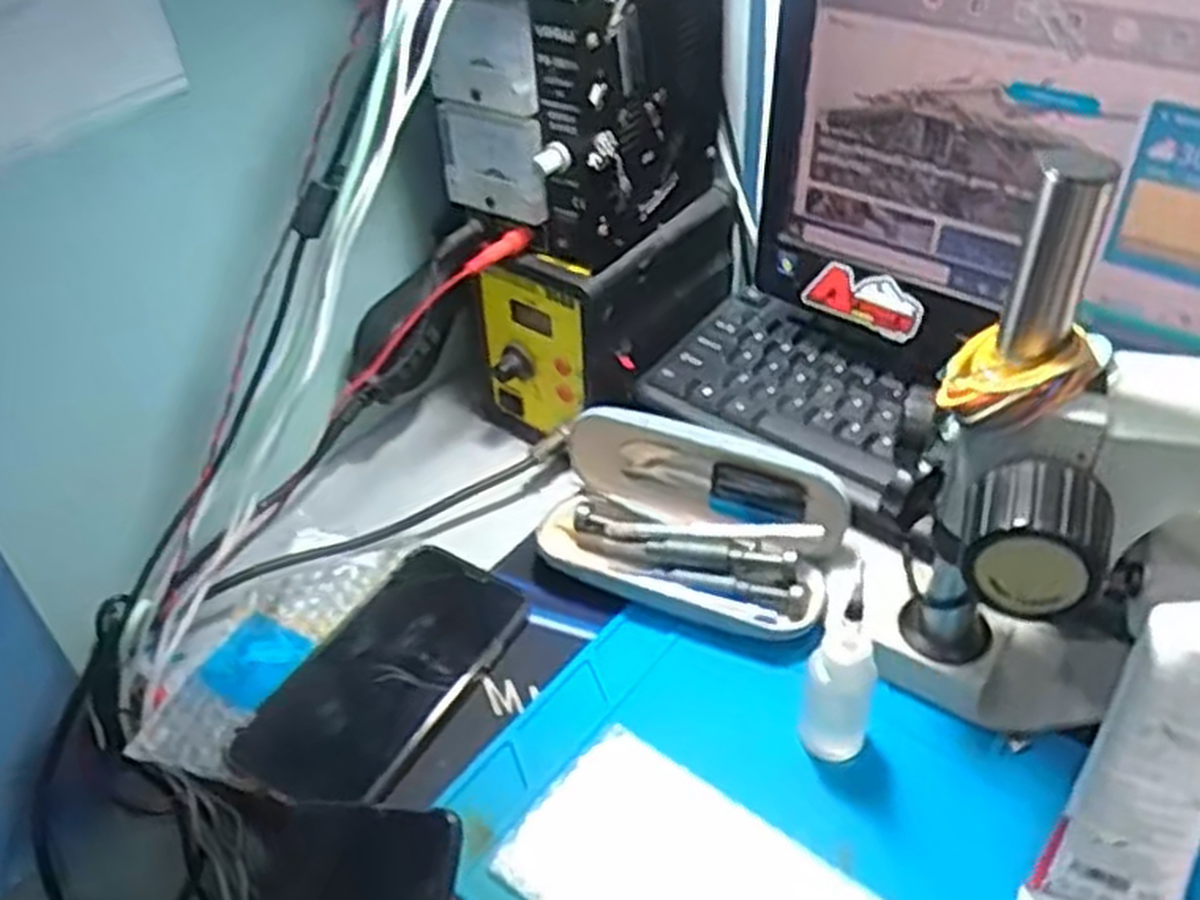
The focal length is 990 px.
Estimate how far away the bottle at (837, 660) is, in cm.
44.5
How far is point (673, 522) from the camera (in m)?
0.516
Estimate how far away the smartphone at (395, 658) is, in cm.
51.1
